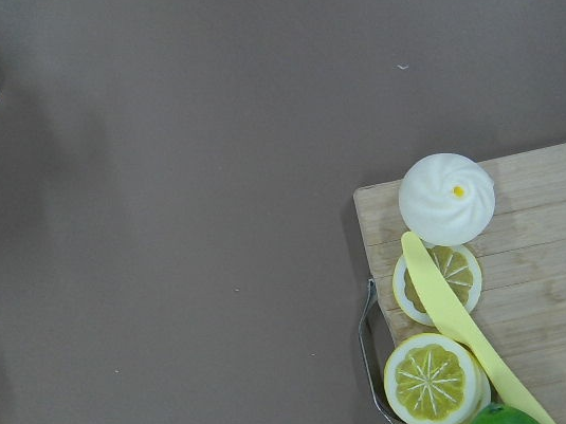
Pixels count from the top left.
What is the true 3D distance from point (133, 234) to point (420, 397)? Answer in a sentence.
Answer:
I get 22.3 cm.
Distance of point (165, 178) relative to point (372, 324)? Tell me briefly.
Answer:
approx 18.1 cm
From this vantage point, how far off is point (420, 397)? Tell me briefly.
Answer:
30.3 cm.
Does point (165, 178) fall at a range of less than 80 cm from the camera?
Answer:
yes
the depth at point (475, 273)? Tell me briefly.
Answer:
Around 32.5 cm.
